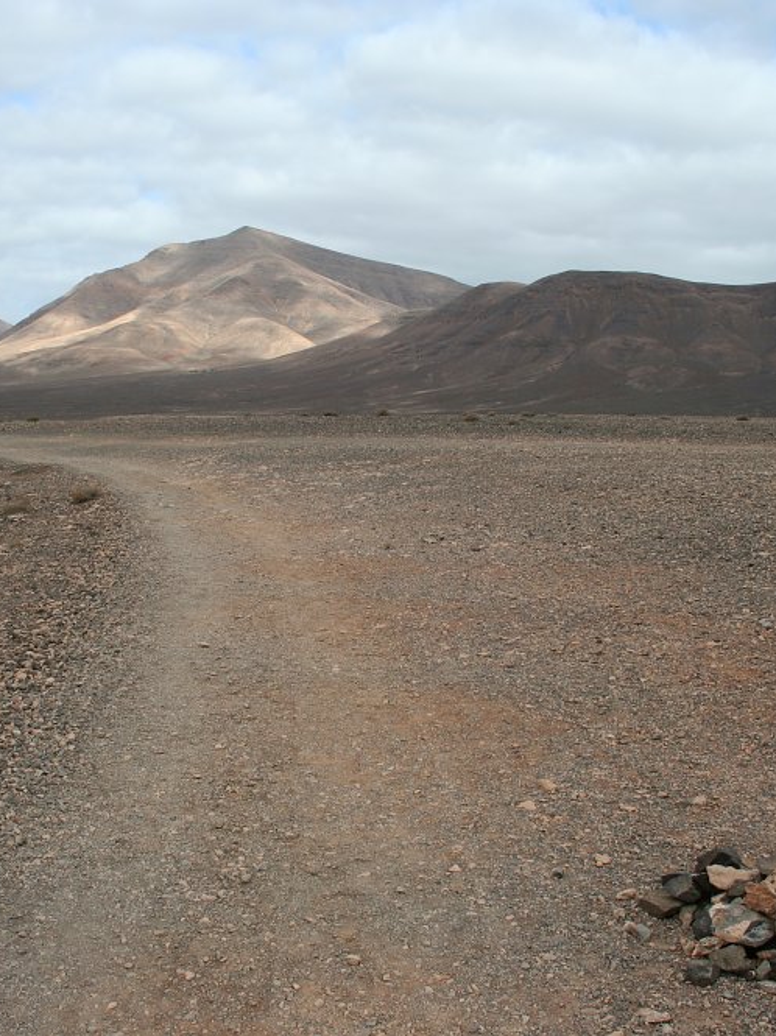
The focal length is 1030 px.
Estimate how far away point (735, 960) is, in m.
4.58
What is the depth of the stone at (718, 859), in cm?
522.3
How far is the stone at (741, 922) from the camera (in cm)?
473.0
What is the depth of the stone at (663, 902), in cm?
503.1
